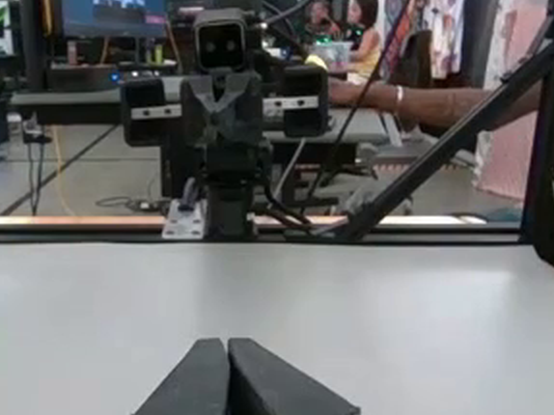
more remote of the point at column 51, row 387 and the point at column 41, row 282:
the point at column 41, row 282
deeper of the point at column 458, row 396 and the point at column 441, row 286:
the point at column 441, row 286
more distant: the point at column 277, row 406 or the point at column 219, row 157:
the point at column 219, row 157
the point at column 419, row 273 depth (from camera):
0.701m
